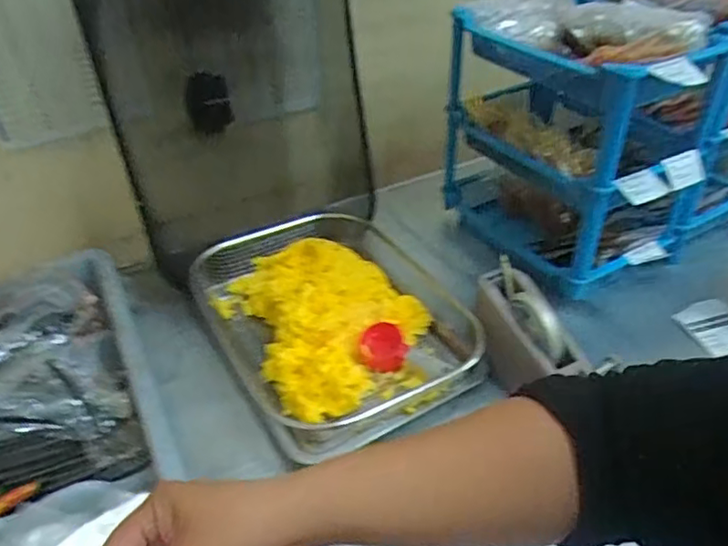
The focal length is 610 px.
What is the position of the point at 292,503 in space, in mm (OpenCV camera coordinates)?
(-41, 133, 351)

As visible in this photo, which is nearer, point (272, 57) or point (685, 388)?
point (685, 388)

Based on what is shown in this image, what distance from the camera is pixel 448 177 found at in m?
1.198

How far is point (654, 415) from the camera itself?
0.349 m

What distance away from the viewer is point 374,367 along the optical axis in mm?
744

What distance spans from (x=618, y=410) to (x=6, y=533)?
544 mm

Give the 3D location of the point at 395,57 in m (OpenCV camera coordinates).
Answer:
(0.059, -0.401, 1.136)

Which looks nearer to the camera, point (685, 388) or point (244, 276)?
point (685, 388)

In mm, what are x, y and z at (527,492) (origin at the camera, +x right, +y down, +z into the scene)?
(99, 133, 367)

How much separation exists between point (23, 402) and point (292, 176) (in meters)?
0.585

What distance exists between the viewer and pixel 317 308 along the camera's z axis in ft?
2.507

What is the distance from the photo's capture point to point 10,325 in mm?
732

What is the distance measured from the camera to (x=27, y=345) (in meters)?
0.728

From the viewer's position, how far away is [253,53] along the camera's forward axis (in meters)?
0.934

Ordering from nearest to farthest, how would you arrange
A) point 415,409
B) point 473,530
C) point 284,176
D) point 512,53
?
1. point 473,530
2. point 415,409
3. point 512,53
4. point 284,176

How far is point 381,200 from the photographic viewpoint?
1.054 meters

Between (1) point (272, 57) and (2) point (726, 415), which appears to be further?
(1) point (272, 57)

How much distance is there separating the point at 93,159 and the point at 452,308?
54.8 cm

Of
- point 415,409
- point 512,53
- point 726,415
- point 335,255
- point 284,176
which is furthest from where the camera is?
point 284,176

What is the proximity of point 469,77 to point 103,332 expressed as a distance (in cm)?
62.3

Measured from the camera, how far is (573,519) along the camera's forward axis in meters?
0.373

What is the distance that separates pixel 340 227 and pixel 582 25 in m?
0.436

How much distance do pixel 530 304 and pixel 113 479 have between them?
1.563 feet
